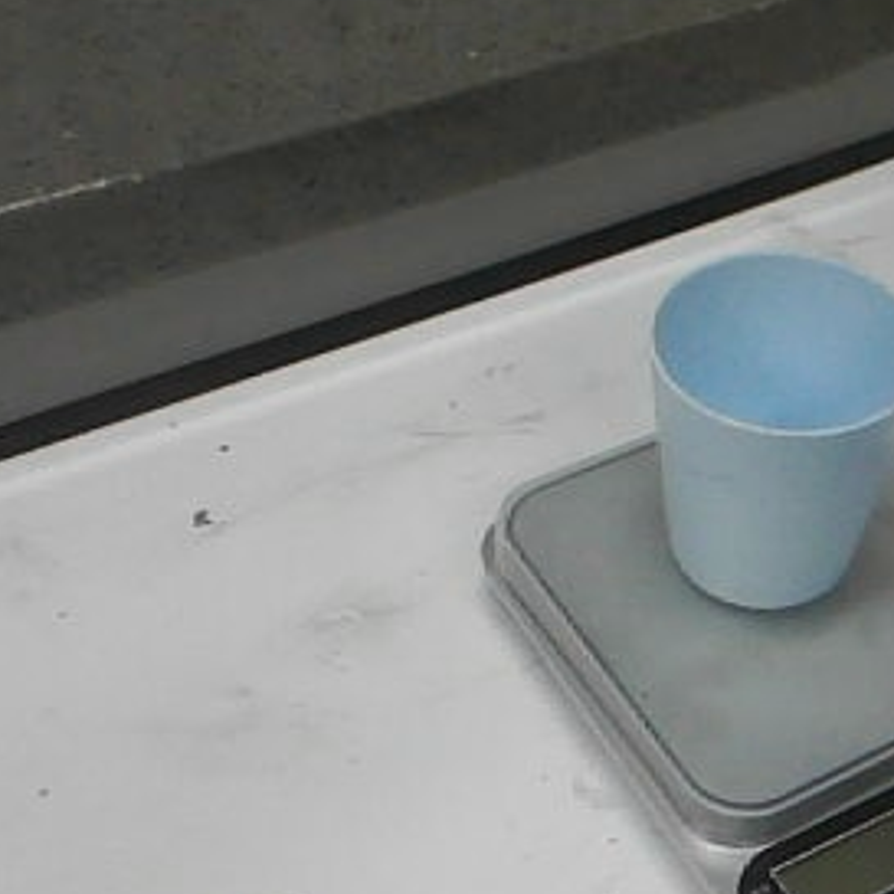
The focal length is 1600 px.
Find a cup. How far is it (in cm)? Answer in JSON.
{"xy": [790, 358], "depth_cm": 46.8}
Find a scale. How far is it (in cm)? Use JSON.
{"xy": [885, 764], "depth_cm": 45.0}
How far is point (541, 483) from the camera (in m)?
0.51
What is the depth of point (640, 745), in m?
0.46
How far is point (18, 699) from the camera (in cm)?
49.6
